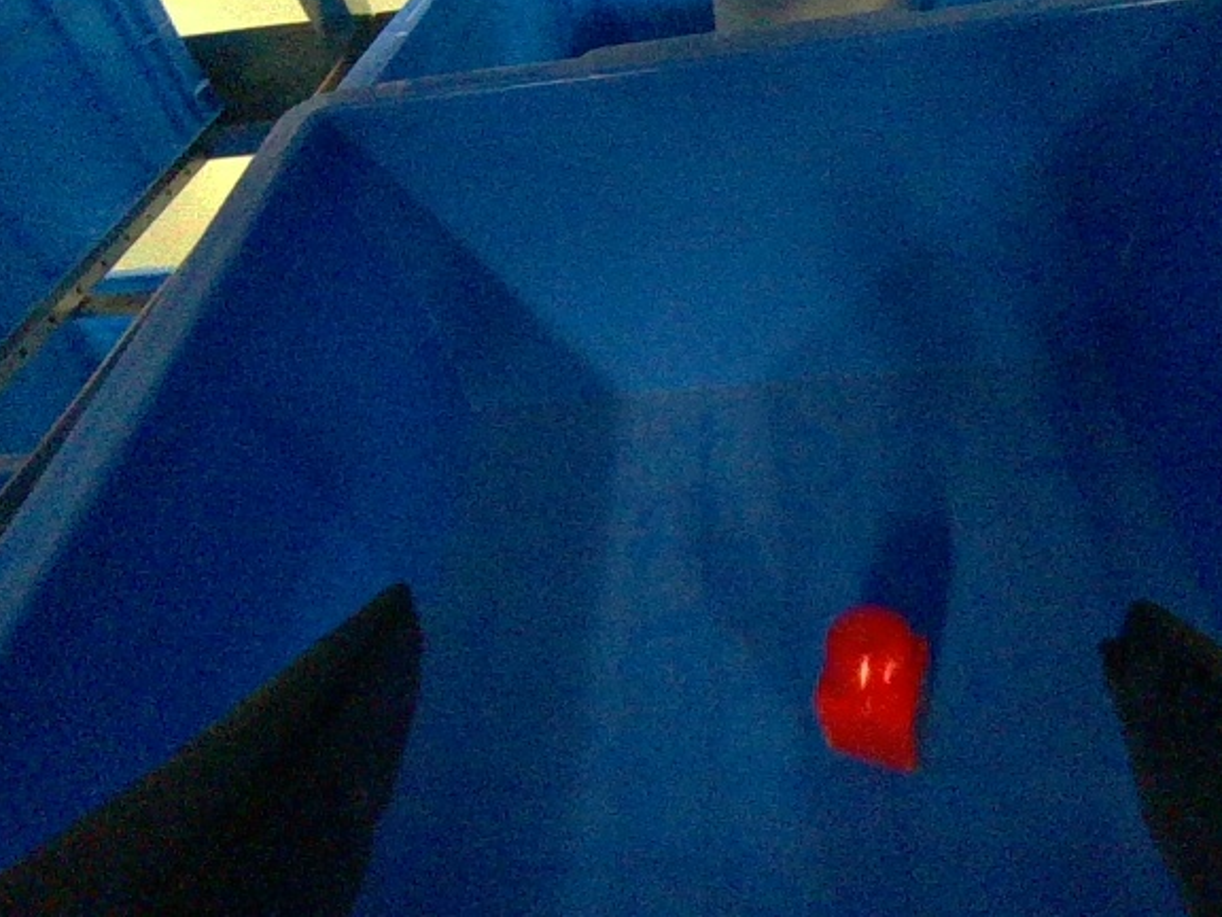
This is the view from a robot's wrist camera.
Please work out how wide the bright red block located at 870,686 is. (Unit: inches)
1.3 in.

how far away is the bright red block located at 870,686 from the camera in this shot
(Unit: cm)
27.0 cm.

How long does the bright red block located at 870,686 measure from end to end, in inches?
2.1 in.

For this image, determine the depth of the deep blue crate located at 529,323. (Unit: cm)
40.1 cm.

